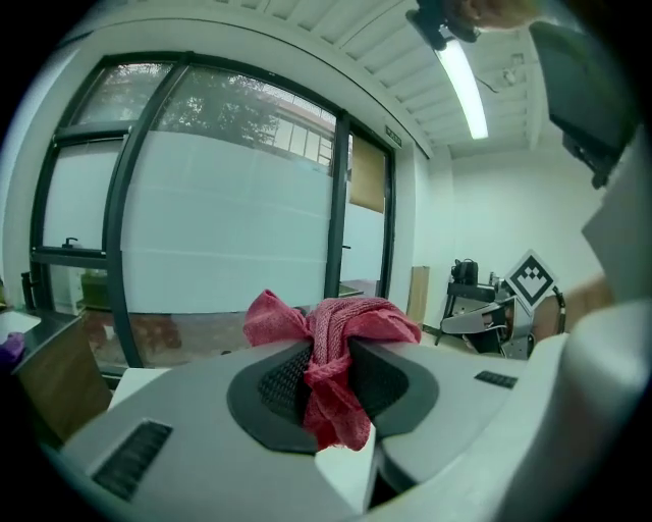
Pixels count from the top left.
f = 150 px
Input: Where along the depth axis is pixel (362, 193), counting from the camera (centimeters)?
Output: 150.1 cm
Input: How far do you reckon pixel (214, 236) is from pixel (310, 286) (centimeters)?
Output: 81.0 cm
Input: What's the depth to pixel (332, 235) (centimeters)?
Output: 131.8 cm
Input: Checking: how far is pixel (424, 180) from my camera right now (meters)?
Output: 1.688 m
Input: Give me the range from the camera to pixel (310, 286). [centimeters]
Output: 127.9 cm
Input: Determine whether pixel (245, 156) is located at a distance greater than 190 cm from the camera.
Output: No
